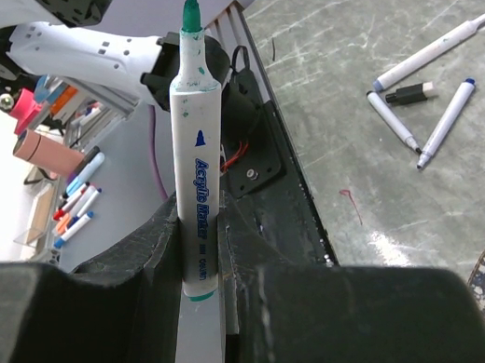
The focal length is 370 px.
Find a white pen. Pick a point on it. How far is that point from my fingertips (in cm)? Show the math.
Where the fingertips would meet: pixel (200, 200), depth: about 14.9 cm
White pen: pixel (464, 91), depth: about 29.6 cm
Ahead = object depth - fingertip depth = 29.6 - 14.9 = 14.7 cm
Right of the fingertips: about 21.0 cm
Down from the fingertips: about -7.1 cm
Distance = sqrt(ahead^2 + right^2 + down^2) = sqrt(14.7^2 + 21.0^2 + (-7.1)^2) = 26.6 cm
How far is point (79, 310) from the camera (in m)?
0.044
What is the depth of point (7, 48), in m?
0.427
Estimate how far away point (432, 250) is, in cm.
26.9
